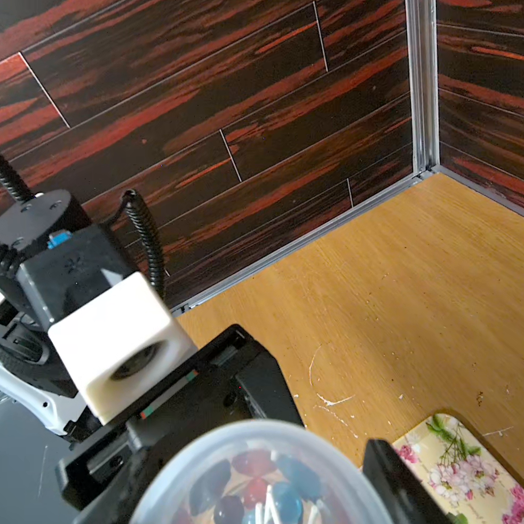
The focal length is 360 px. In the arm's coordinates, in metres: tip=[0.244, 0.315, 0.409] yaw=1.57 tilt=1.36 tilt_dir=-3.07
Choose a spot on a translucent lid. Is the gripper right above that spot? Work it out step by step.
Translucent lid: at (312, 523)
Going straight down, the gripper lands at: (255, 463)
Gap right in the picture ≈ 0.015 m
Gap up in the picture ≈ -0.016 m
Picture right, in the arm's axes = (cos(yaw), sin(yaw)) = (cos(1.57), sin(1.57)) = (0.001, 1.000)
Picture up, in the arm's axes = (-sin(yaw), cos(yaw)) = (-1.000, 0.001)
Move = gap right · picture right + gap up · picture up = 0.015 · (0.001, 1.000) + (-0.016) · (-1.000, 0.001) = (0.016, 0.015) m
Target = tip + move = (0.244, 0.315) + (0.016, 0.015) = (0.260, 0.330) m
Distance to move = √(0.016² + 0.015²) = 0.022 m
Lined up (within 0.02 m)? 0.022 ≥ 0.02, so no
